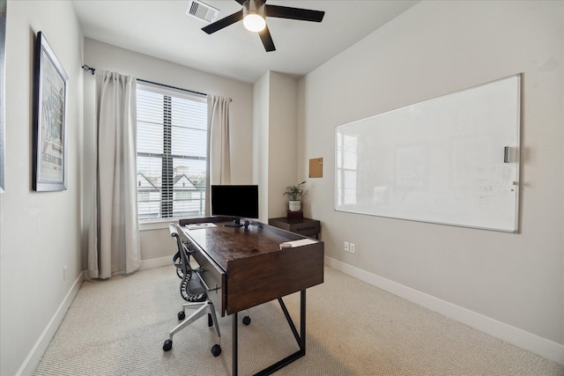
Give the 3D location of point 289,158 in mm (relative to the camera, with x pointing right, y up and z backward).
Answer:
(129, 515, -3840)

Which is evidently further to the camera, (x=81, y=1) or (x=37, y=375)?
(x=81, y=1)

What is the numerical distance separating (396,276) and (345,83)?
2.54 meters

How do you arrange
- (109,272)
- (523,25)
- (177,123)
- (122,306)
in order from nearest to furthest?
(523,25) < (122,306) < (109,272) < (177,123)

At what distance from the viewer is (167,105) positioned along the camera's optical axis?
3.39m

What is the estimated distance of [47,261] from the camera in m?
1.71

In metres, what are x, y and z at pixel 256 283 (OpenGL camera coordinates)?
(-0.14, -0.53, -1.25)

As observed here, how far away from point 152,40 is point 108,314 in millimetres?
3166

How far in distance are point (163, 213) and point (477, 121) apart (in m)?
3.87

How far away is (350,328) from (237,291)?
128 centimetres

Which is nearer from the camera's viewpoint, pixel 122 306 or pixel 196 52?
pixel 122 306

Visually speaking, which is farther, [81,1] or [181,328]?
[81,1]

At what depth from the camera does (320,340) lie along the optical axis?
5.77 ft

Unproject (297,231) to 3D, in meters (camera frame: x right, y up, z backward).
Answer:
(0.23, -0.64, -3.30)

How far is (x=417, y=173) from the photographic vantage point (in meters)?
2.31

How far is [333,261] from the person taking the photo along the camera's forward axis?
3297 millimetres

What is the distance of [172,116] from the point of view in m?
3.42

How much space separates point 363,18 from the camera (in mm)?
2479

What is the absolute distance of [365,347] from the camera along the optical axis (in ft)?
5.54

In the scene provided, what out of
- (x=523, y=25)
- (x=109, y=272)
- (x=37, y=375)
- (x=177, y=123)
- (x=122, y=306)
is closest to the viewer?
(x=37, y=375)

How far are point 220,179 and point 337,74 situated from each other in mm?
2371

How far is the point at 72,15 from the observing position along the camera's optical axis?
234 centimetres

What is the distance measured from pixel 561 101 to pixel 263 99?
3.31 meters
